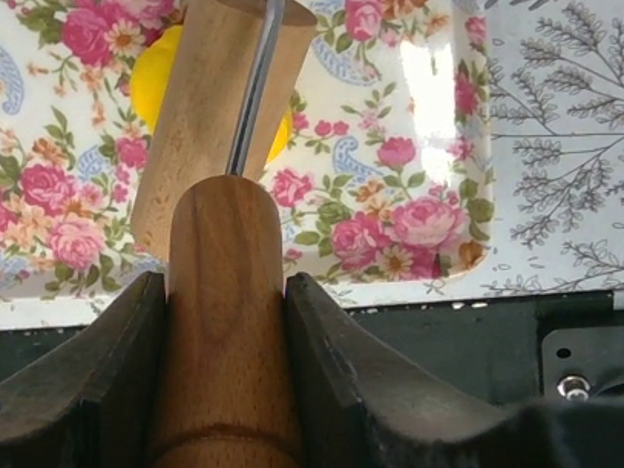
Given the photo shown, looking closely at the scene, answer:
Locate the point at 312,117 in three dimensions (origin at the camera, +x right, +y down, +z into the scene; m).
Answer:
(-0.001, -0.051, 0.288)

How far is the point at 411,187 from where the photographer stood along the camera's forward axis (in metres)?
0.30

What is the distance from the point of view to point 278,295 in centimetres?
13.4

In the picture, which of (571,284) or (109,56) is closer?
(109,56)

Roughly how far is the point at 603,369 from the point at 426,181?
125 mm

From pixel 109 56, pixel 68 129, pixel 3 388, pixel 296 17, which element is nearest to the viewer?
pixel 3 388

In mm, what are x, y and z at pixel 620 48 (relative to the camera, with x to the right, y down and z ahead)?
(116, -71, 264)

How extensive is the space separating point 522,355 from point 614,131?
0.12 m

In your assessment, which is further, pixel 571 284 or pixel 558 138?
pixel 571 284

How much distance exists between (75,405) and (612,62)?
25.4 cm

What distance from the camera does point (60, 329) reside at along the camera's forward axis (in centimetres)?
37.6

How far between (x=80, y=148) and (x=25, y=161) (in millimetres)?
33

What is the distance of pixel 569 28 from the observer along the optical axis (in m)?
0.26

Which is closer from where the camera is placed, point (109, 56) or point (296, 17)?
point (296, 17)

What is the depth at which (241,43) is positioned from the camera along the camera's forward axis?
0.19 metres

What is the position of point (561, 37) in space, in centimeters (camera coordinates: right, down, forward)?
(9.5, -7.6, 26.4)

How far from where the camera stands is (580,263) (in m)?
0.31

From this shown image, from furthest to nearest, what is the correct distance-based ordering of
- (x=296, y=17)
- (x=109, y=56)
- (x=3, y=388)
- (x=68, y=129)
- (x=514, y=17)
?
(x=68, y=129), (x=109, y=56), (x=514, y=17), (x=296, y=17), (x=3, y=388)

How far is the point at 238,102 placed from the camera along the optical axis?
7.88 inches

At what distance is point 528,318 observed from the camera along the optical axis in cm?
33.1

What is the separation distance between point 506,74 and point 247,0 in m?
0.12

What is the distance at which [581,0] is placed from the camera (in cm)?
25.7
